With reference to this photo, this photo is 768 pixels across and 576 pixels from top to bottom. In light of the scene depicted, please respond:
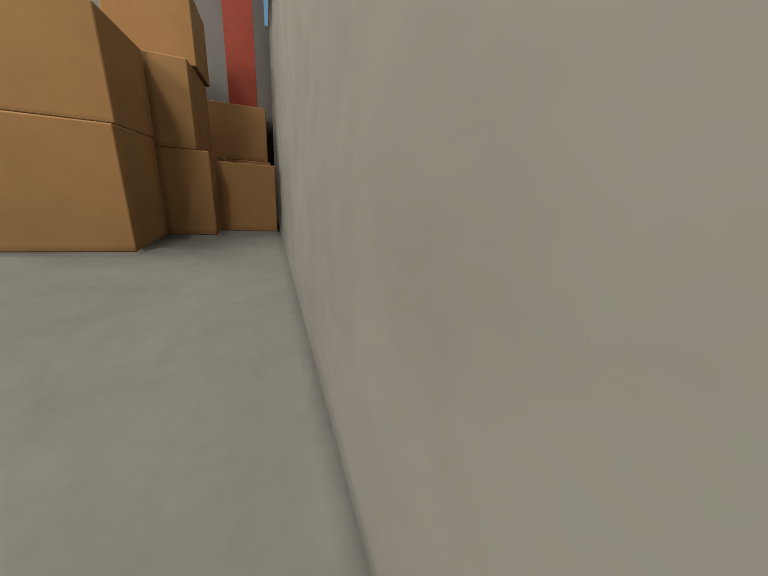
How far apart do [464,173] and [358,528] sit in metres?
0.48

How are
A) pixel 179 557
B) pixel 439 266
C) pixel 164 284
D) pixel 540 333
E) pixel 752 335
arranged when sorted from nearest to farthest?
1. pixel 752 335
2. pixel 540 333
3. pixel 439 266
4. pixel 179 557
5. pixel 164 284

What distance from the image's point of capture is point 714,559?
0.07 metres

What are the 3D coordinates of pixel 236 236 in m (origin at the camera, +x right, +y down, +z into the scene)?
(-1.154, -0.403, 2.325)

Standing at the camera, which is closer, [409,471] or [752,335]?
[752,335]

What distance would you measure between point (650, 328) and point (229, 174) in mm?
2831

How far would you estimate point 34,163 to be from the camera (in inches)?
55.93

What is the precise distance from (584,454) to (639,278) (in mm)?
64

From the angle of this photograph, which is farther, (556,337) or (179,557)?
(179,557)

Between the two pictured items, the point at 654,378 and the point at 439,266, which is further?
the point at 439,266

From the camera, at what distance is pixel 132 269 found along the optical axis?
1.39 meters

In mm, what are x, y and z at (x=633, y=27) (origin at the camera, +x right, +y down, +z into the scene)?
(71, -74, 85)

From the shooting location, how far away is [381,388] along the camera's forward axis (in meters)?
0.30

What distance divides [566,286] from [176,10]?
298.0 cm

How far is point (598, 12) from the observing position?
3.66 inches

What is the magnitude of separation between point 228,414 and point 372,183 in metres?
0.56

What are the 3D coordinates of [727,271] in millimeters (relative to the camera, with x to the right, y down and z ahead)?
(80, -4, 69)

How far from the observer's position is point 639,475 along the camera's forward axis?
8.8cm

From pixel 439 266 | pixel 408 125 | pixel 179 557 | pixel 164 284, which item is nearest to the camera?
pixel 439 266

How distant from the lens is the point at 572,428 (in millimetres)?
108

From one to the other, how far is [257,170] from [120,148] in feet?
3.31

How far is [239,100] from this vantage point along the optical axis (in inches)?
113.27

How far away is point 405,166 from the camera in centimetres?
22.7
